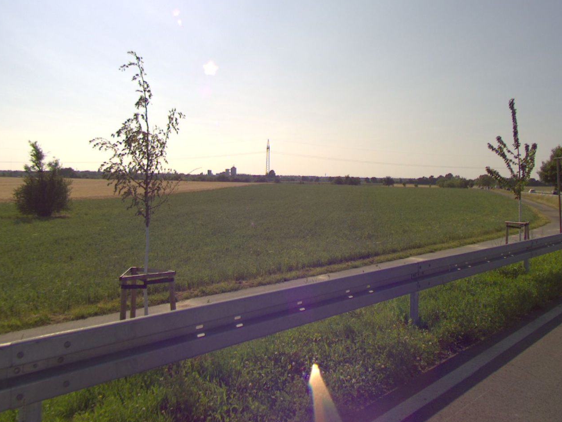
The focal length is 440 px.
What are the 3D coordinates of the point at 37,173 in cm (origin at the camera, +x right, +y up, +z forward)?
(-2199, 324, 3810)

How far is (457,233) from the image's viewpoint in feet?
108

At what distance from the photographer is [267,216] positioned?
1652 inches

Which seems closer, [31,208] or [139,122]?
[139,122]

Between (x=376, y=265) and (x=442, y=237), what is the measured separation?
1099 centimetres

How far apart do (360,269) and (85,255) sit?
12611 millimetres

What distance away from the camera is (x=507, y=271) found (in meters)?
7.87

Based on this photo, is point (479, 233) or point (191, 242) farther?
point (479, 233)

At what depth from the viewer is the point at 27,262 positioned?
1772 cm

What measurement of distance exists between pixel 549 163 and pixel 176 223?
198 ft

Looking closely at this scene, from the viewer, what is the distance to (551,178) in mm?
68811

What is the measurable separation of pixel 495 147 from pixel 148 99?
46.5 feet

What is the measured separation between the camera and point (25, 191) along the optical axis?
3592 centimetres

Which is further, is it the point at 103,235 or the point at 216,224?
the point at 216,224

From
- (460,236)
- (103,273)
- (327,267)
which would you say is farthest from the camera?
(460,236)

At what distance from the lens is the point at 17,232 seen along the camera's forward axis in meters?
26.1

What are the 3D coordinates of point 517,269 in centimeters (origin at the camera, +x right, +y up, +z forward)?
(390, -93, 784)

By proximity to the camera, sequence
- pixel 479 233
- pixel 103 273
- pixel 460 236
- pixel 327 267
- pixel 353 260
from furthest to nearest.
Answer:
pixel 479 233 → pixel 460 236 → pixel 353 260 → pixel 327 267 → pixel 103 273

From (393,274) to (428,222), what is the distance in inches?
840

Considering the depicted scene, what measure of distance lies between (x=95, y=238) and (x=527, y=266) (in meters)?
22.5

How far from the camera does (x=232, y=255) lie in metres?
20.9

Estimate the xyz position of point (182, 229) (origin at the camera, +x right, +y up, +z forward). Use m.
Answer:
(-6.88, -1.27, 30.55)

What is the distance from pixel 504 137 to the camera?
15.9 meters
